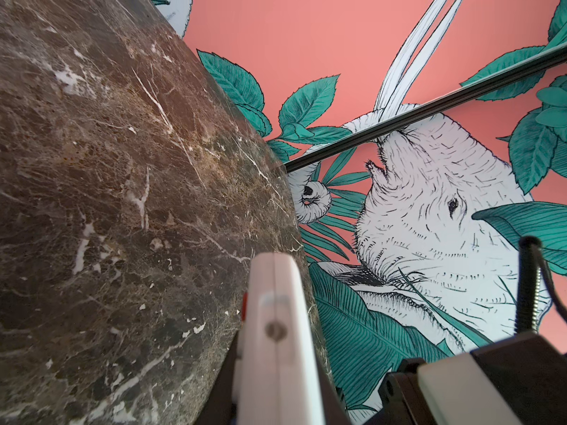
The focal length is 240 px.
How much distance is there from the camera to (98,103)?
22.2 centimetres

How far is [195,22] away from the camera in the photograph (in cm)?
44.1

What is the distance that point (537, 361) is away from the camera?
0.089 m

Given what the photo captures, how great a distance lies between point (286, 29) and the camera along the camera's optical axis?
0.508 meters

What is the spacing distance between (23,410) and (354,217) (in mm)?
837

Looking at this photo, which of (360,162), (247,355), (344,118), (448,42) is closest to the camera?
(247,355)

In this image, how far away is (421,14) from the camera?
0.559 metres

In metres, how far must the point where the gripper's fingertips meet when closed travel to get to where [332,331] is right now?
0.787

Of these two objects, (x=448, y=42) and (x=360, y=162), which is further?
(x=360, y=162)

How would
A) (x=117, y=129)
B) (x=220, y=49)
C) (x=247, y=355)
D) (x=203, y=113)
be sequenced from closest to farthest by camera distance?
(x=247, y=355) < (x=117, y=129) < (x=203, y=113) < (x=220, y=49)

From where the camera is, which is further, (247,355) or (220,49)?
(220,49)

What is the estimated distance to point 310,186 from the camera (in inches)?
37.31

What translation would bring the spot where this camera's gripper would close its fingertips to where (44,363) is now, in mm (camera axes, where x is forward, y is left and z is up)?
(45, 141, -39)

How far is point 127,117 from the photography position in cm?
25.3

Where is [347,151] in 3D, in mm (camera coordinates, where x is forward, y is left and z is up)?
(929, -243, 223)

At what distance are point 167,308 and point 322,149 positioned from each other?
811 millimetres

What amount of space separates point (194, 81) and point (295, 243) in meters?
0.492

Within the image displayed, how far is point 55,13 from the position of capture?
20.3cm

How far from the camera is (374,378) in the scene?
2.411 ft

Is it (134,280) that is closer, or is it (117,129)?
(134,280)

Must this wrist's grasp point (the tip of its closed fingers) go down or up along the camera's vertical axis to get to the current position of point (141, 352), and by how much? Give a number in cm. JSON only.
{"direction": "down", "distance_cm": 6.3}

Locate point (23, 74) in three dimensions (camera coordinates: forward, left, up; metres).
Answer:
(0.168, 0.199, 0.099)

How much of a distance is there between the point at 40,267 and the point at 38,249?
12mm

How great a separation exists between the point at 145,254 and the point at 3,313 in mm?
104

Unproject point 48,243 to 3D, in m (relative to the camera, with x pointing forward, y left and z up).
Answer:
(0.157, 0.164, -0.020)

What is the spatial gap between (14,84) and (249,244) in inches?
13.68

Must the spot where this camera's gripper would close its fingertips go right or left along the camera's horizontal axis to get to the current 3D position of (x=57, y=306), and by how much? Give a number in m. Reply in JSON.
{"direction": "left", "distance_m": 0.146}
